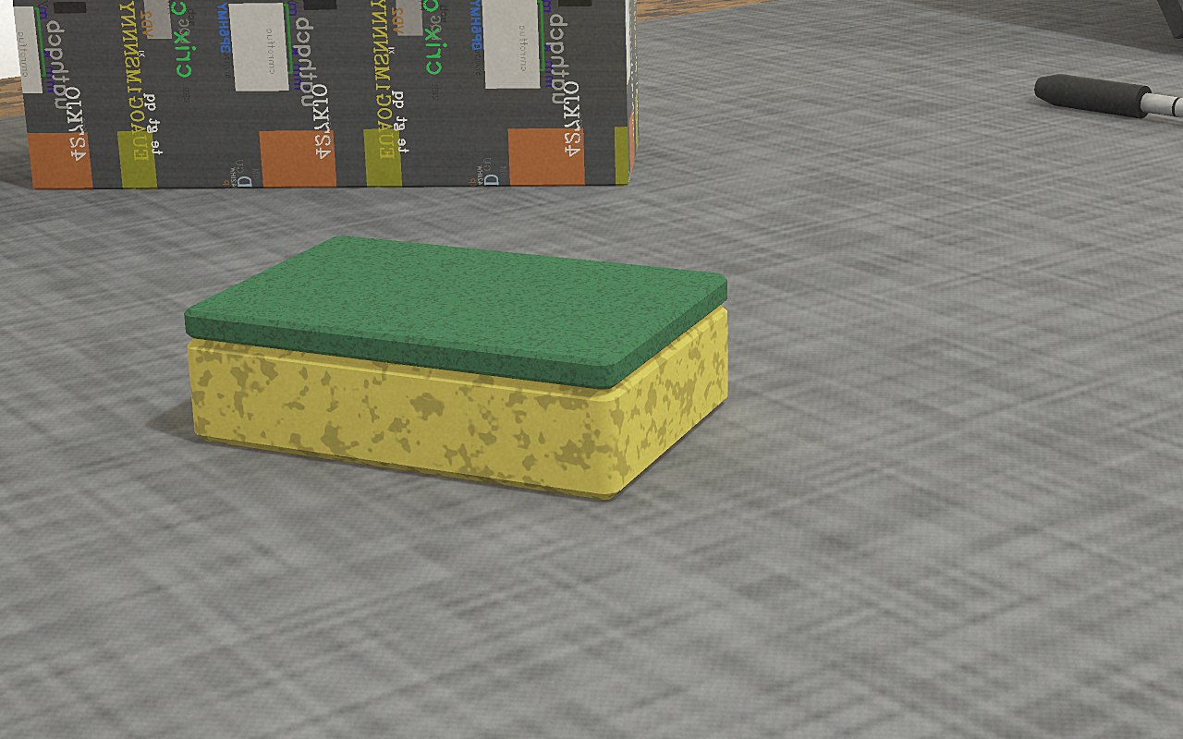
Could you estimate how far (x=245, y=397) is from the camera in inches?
17.36

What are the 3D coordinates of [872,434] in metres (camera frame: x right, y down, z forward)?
(0.058, 0.013, 0.445)

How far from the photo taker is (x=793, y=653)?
35.1 cm

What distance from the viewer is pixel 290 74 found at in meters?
0.645

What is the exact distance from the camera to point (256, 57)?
2.112 feet

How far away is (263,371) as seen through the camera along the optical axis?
0.437 m

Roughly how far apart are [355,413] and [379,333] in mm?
18

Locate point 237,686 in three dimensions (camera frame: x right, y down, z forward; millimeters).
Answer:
(-56, 50, 345)

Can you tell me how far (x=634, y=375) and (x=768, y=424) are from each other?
0.152 ft

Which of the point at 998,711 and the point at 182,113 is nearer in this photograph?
the point at 998,711

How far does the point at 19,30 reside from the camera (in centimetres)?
64.6

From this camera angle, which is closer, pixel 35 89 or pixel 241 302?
pixel 241 302

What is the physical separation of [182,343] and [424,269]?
0.263ft

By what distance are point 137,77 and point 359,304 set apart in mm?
236

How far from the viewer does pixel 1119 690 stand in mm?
336

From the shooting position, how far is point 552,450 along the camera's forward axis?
0.414 meters
